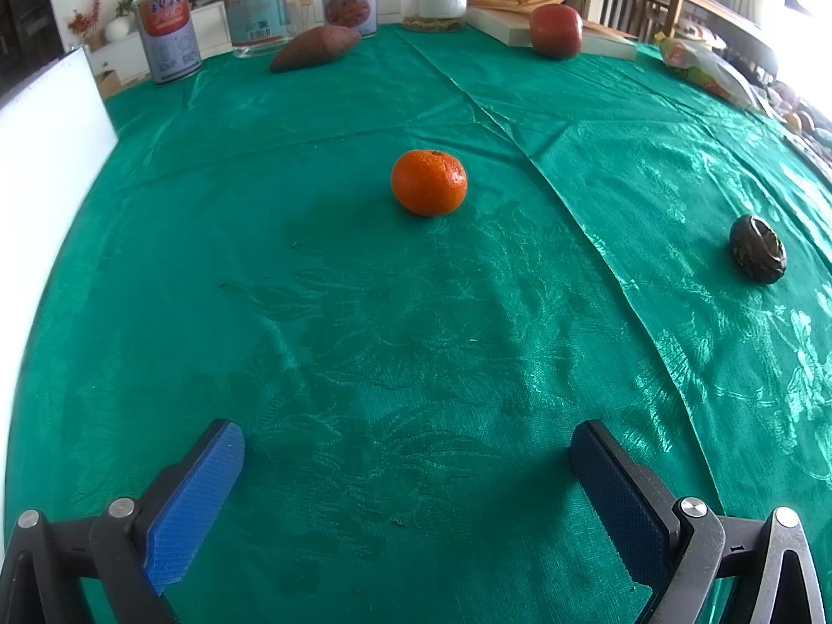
Any idea how wide the mandarin at (427, 179) is? Round it. Say it as you would aloud.
three centimetres
Of the two, the gold-lidded jar at (272, 19) and the mandarin at (427, 179), which one is farther back?
the gold-lidded jar
